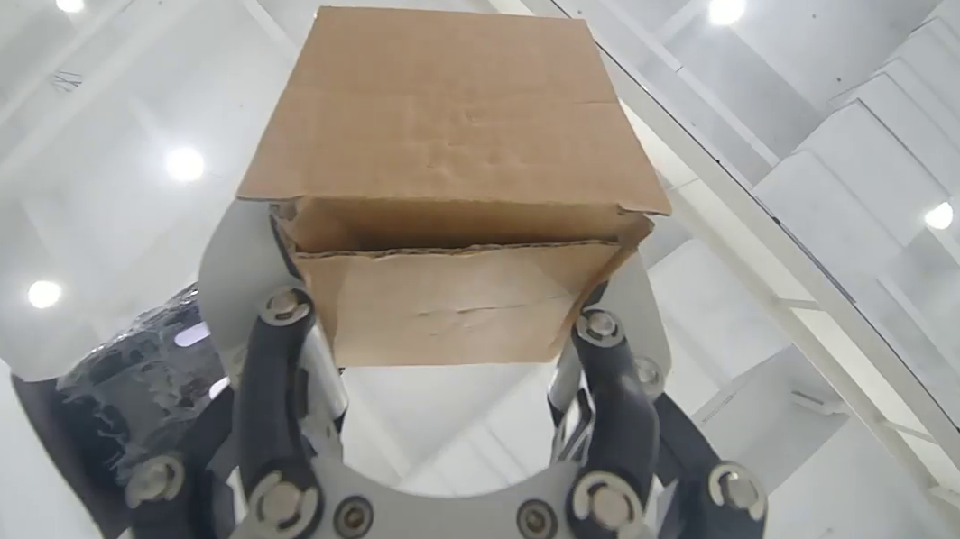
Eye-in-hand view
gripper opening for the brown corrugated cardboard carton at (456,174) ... 8.3 centimeters.
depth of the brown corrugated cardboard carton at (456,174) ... 8.4 centimeters.
